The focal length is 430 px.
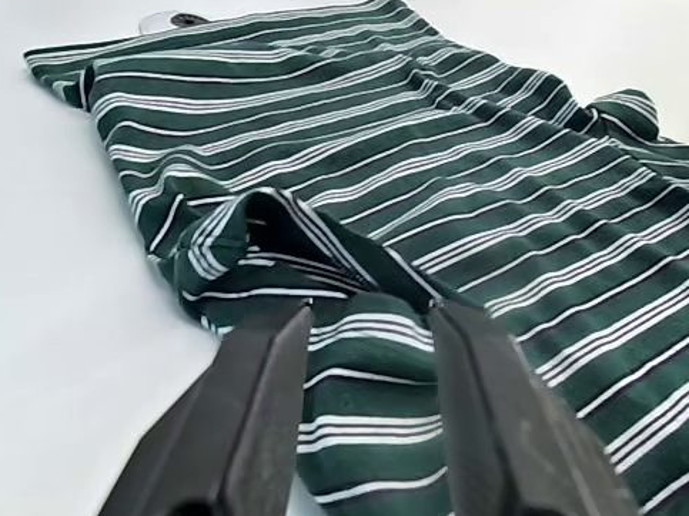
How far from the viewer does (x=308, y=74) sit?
0.307 m

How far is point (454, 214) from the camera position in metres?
0.222

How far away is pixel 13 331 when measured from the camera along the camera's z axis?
0.166 meters

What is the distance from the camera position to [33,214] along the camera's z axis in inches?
7.93

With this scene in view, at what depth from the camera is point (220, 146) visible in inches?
9.71

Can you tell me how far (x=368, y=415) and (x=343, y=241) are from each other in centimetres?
6.8

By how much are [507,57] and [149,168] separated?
12.38 inches

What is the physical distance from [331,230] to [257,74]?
17.8 centimetres

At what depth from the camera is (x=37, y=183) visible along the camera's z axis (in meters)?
0.214

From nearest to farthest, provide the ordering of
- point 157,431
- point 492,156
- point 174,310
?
point 157,431 → point 174,310 → point 492,156

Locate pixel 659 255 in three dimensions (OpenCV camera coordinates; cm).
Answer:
(16.0, -0.1, 21.5)

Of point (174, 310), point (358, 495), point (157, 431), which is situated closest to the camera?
point (157, 431)

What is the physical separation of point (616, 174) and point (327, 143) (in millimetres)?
177

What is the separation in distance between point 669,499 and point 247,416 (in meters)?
0.156

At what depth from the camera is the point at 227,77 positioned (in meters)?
0.290

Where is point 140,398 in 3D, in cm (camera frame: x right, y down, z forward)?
(-7.2, 5.0, 15.5)

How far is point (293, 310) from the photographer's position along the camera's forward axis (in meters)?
0.086

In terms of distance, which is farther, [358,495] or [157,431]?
[358,495]

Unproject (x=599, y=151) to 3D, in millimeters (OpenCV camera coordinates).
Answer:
(163, -68, 274)

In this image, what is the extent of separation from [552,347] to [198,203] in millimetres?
165

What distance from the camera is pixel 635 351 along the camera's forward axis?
17.6 centimetres

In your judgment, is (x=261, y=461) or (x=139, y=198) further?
(x=139, y=198)

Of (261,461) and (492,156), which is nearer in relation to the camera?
(261,461)
